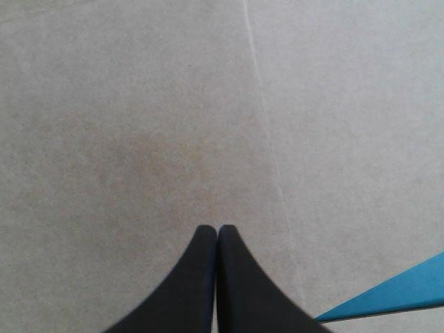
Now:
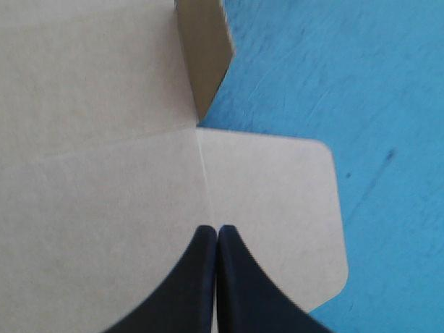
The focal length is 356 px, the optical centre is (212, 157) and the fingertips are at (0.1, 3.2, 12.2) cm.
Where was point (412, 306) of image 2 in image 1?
out of view
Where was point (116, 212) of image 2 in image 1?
[108, 120]
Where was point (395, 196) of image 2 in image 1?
out of view
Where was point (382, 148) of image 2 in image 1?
out of view
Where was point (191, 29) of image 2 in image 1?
out of view
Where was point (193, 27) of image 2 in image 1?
out of view
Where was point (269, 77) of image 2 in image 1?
out of view
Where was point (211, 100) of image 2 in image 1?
out of view
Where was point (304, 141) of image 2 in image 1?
out of view
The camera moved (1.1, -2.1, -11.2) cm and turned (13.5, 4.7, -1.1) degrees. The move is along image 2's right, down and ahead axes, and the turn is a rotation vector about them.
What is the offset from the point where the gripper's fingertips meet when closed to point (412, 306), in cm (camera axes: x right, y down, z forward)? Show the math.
Same point in image 1: out of view, so can't triangulate
Depth ≈ 29.4 cm
Right of the camera ≈ 16.3 cm
Down from the camera ≈ 12.2 cm
From the fingertips = (right, down, depth) − fingertips = (16.3, 12.2, 29.4) − (0.1, 3.2, 12.2) = (16.2, 9.0, 17.2) cm
Would closing now pinch that exact spot? no
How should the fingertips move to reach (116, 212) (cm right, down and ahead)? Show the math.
Same point in image 1: (108, 120)
Lens distortion: small
Without the rotation = (108, 120) rotated by (-13.5, -4.7, 1.1) degrees = (75, 202)
Parallax in x = 75 − 116 = -41 px
Pixels from centre = 75 − 212 = -137 px
Depth = (focal length × move right − pixels from centre × move ahead) / parallax = (356 × 1.1 − (-137) × (-11.2)) / (-41) = (391.6 − 1534.4) / (-41) = -1142.8 / (-41) = 27.9 cm
Right of the camera = (x − centre x) × depth / focal length = (116 − 212) × 27.9 / 356 = -7.5 cm
Down from the camera = (y − centre y) × depth / focal length = (212 − 157) × 27.9 / 356 = 4.3 cm
From the fingertips = (right, down, depth) − fingertips = (-7.5, 4.3, 27.9) − (0.1, 3.2, 12.2) = (-7.6, 1.1, 15.7) cm
Would closing now pinch that exact spot? no
